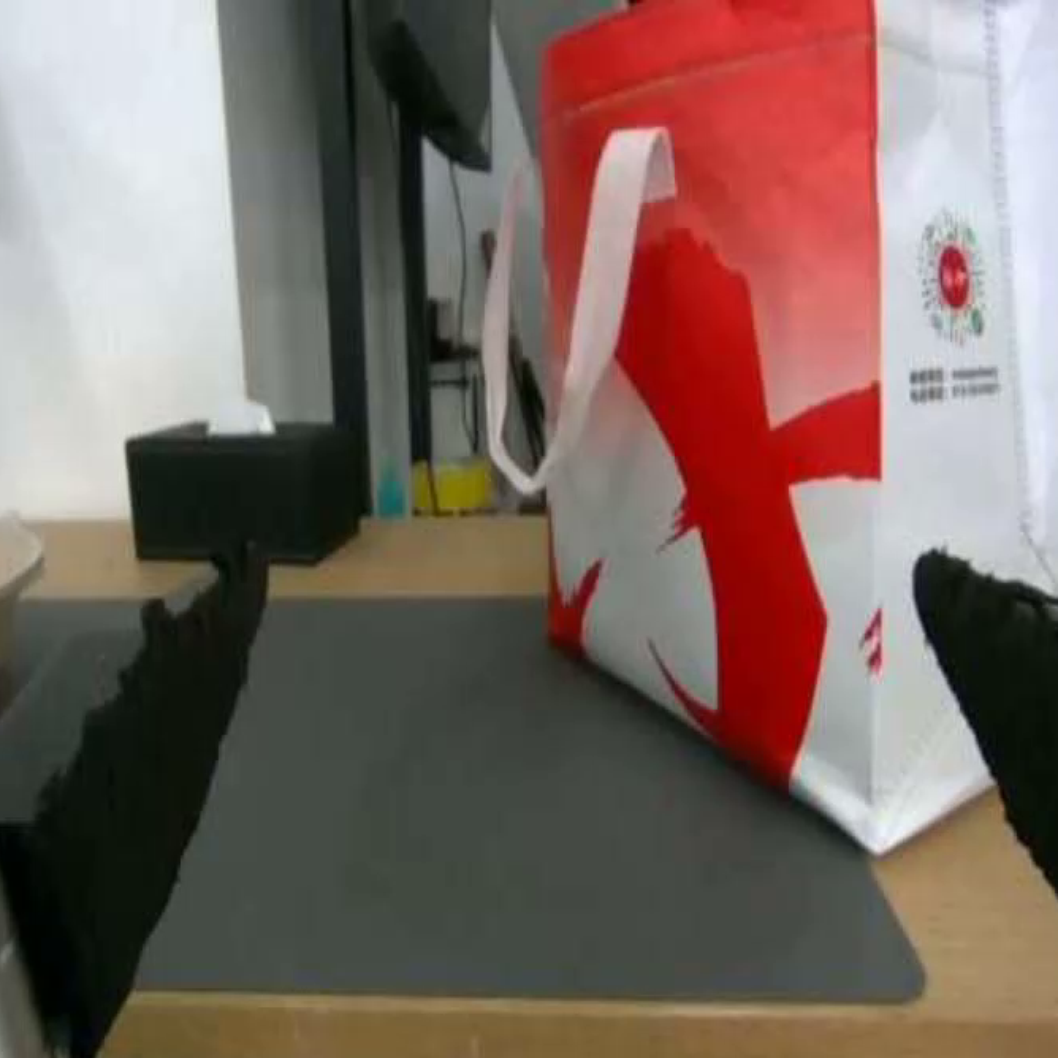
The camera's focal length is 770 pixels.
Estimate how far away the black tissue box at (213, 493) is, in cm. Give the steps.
Real span ≈ 23.1 cm
Edges: (130, 493), (361, 493)
Span in pixels = 361 - 130 = 231 px
Distance from the camera = focal length · real span / span in pixels = 770 · 23.1 / 231 = 77.0 cm
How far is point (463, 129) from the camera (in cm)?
122.9
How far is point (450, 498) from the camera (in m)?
1.114
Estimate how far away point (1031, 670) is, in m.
0.099
